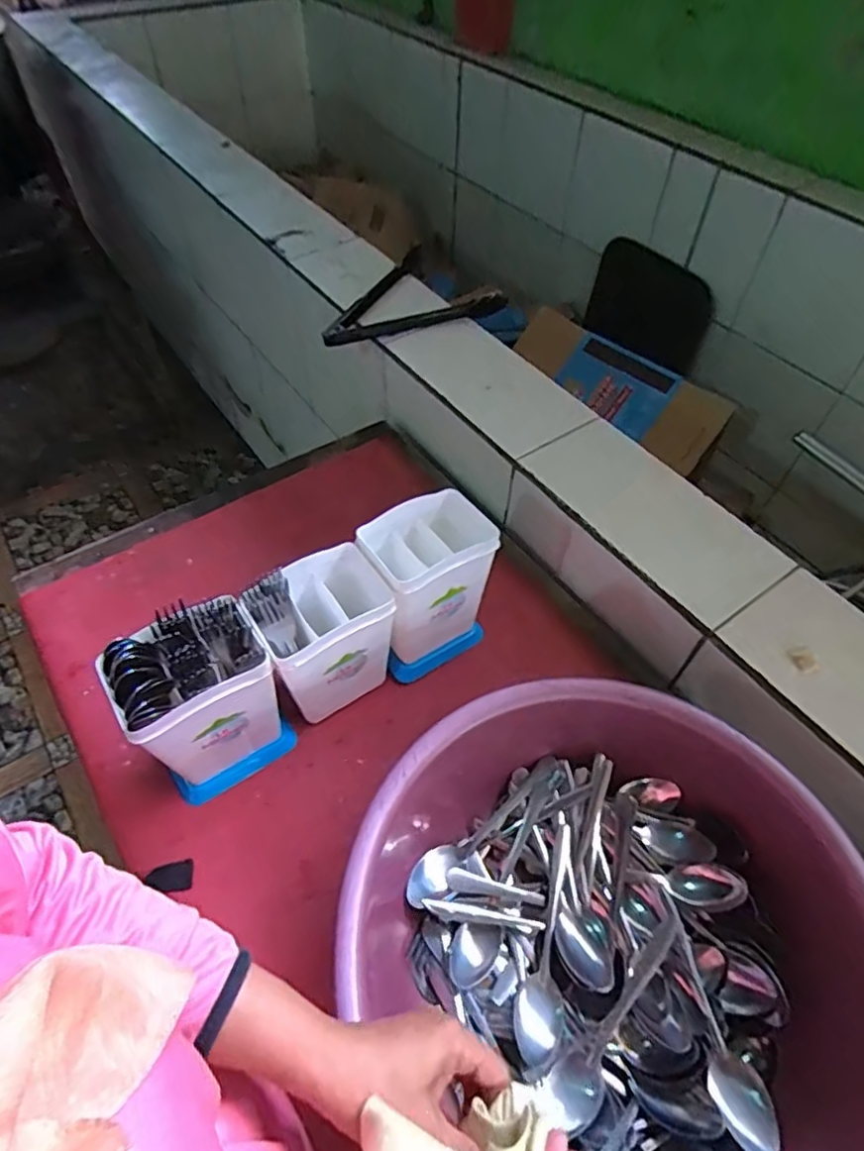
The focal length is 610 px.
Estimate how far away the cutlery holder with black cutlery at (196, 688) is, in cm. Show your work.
Edges: (156, 612), (251, 777)
True size ≈ 17.4 cm
Size in the image = √((251 − 156)² + (777 − 612)²) = 190 px
Depth = focal length × true size ÷ size in the image = 610 × 17.4 ÷ 190 = 55.9 cm
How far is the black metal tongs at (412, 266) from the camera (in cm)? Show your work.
Edges: (321, 337), (508, 298)
True size ≈ 29.4 cm
Size in the image = √((508 − 321)² + (337 − 298)²) = 191 px
Depth = focal length × true size ÷ size in the image = 610 × 29.4 ÷ 191 = 93.9 cm
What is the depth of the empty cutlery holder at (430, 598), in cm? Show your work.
Edges: (410, 499), (452, 659)
True size ≈ 18.0 cm
Size in the image = √((452 − 410)² + (659 − 499)²) = 165 px
Depth = focal length × true size ÷ size in the image = 610 × 18.0 ÷ 165 = 66.5 cm
